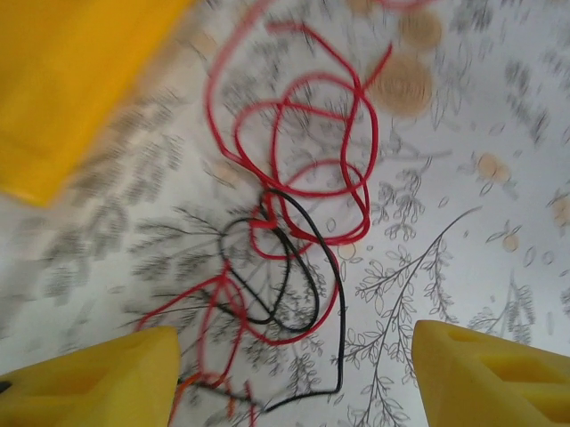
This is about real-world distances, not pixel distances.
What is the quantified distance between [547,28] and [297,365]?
24.8cm

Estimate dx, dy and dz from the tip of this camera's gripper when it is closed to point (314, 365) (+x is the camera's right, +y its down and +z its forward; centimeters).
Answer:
(1.0, 3.2, 5.8)

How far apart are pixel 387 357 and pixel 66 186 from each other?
162 millimetres

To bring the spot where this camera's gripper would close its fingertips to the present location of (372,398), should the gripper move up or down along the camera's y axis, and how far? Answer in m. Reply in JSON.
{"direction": "down", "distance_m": 0.047}

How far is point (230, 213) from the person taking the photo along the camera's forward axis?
0.522 feet

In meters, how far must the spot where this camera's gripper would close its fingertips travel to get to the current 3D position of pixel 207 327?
0.066

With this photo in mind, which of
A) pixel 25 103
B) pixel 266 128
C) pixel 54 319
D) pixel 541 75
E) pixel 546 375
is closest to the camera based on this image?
pixel 546 375

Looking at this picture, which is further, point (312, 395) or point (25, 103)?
point (312, 395)

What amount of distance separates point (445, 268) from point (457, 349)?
10.6 centimetres

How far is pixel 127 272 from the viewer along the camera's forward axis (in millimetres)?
147

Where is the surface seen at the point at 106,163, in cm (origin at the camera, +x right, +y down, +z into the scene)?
(-8.2, -2.3, 15.5)

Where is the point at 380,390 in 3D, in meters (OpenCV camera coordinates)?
(0.041, 0.078, 0.153)

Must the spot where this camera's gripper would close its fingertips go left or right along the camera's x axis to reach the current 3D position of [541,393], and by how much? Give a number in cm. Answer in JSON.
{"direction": "right", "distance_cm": 4.1}

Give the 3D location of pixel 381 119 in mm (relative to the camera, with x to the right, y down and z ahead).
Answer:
(49, -50, 182)

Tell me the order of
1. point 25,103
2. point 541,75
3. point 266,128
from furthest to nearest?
point 541,75, point 266,128, point 25,103

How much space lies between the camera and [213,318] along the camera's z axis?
14.9cm

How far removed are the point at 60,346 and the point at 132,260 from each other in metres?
0.043

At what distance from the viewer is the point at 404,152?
0.591 ft

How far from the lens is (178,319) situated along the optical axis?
0.146 meters

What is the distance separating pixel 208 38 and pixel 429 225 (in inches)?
5.78

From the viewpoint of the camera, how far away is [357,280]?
16.2 cm

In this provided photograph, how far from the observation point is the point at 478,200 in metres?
0.181

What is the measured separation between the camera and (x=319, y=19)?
189mm

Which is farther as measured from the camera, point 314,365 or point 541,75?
point 541,75

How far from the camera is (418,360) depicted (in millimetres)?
87

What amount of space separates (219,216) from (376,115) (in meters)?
0.097
